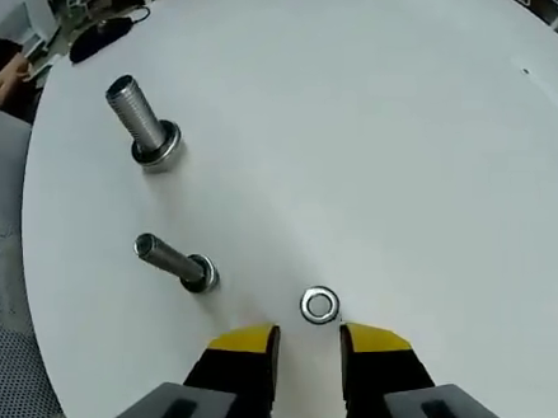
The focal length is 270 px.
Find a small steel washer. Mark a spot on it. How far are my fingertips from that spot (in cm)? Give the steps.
Where the fingertips would meet: pixel (319, 319), depth ≈ 12.8 cm
Small steel washer: pixel (319, 291), depth ≈ 13.1 cm
Ahead = object depth − fingertip depth = 13.1 − 12.8 = 0.3 cm
Right of the fingertips ≈ 0.0 cm
Down from the fingertips ≈ -1.4 cm
Straight-line distance = √(ahead² + right² + down²) = √(0.3² + 0.0² + (-1.4)²) = 1.4 cm
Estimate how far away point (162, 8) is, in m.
0.302
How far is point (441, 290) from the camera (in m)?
0.128
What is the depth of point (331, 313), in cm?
12.6
